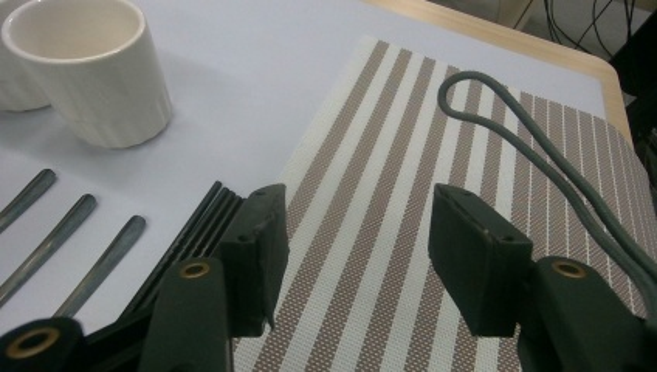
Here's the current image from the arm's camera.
<question>Which sits in front relative to the camera, the chopsticks near (191, 228) or the placemat near (403, 148)?</question>
<answer>The chopsticks.</answer>
<question>how much farther is point (643, 242) compared to the cup near (95, 70)
(in inches)</question>
<answer>Approx. 2.8 inches.</answer>
<question>Camera-to-point (403, 289) range (inches)?</question>
<answer>Approx. 7.3 inches.</answer>
<question>What is the depth value of point (417, 340) (inches)?</question>
<answer>Approx. 6.8 inches.</answer>
<question>Need the closer of point (403, 199) and point (349, 334) to the camera.</question>
<answer>Point (349, 334).</answer>
<question>How far away does point (287, 50) sit from the point where this was shot (inches)?</question>
<answer>Approx. 11.3 inches.</answer>
